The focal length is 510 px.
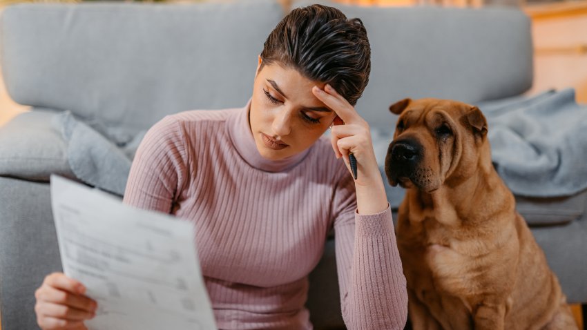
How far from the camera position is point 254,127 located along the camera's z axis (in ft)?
2.88

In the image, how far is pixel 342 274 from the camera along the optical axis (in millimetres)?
946

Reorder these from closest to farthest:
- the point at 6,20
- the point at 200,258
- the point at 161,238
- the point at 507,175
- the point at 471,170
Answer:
the point at 161,238 < the point at 200,258 < the point at 471,170 < the point at 507,175 < the point at 6,20

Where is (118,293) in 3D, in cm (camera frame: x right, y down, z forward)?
(-20, 15, 60)

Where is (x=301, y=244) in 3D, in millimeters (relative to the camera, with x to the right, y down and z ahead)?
(15, 148, 957)

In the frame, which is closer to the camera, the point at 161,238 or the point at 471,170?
the point at 161,238

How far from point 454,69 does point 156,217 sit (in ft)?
5.54

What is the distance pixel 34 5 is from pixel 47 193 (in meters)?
0.87

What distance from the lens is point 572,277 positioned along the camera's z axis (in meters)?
1.47

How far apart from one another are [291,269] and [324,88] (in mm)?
363

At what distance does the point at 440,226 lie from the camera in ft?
3.60

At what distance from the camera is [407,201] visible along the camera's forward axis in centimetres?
115

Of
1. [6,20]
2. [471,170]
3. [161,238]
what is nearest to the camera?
[161,238]

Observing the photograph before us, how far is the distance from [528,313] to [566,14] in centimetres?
221

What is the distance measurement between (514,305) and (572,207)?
41cm

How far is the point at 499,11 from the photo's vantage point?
2.11 m

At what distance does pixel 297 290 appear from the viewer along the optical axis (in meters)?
1.04

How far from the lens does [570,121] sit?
1.50 meters

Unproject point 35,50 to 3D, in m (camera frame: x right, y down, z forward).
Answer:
(-0.85, -0.37, 1.68)

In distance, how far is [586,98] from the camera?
2.79m

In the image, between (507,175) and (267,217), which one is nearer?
(267,217)

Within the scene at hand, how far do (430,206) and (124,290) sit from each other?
696mm

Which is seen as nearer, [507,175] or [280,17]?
[507,175]
